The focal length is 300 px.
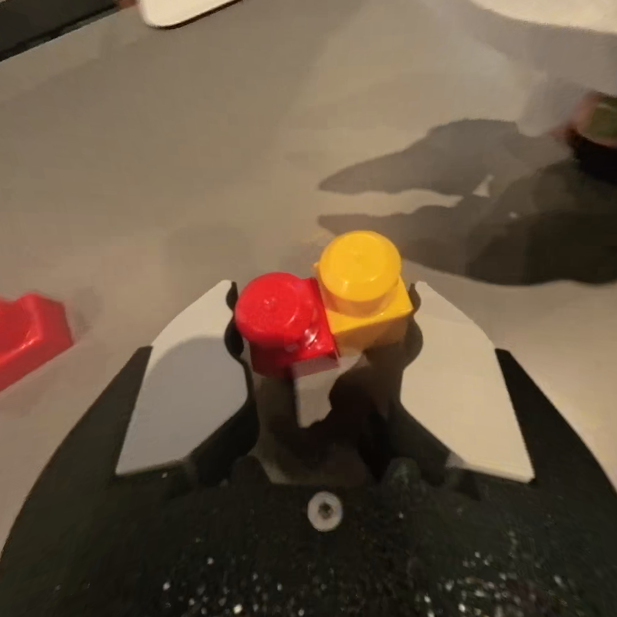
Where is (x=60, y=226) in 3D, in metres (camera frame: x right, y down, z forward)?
(-0.166, -0.056, 0.209)

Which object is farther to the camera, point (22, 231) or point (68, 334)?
point (22, 231)

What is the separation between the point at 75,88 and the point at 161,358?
0.307m

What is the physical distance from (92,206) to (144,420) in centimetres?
20.2

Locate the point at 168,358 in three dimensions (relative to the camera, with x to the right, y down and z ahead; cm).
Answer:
(-3.9, 1.4, 8.7)

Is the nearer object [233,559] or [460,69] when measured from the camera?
[233,559]

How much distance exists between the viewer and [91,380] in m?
0.167

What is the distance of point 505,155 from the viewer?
0.163 metres

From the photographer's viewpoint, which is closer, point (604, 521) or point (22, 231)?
point (604, 521)

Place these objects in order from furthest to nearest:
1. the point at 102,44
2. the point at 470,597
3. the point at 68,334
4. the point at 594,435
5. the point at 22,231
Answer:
the point at 102,44 > the point at 22,231 > the point at 68,334 > the point at 594,435 > the point at 470,597

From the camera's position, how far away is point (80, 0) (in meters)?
0.308

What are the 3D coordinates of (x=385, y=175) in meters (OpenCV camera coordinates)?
(0.046, -0.079, 0.174)

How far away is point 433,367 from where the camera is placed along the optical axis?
8.1 cm

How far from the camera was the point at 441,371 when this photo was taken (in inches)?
3.14

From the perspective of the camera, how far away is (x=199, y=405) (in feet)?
0.241

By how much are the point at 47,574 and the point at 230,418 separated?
3.4 cm

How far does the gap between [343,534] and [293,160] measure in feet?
0.638

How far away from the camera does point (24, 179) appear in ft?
0.762

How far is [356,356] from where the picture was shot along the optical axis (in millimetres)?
145

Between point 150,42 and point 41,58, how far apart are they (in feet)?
0.368

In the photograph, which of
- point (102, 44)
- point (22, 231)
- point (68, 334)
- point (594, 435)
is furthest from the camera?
point (102, 44)

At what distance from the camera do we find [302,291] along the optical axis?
99mm

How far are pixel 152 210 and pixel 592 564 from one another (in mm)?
236
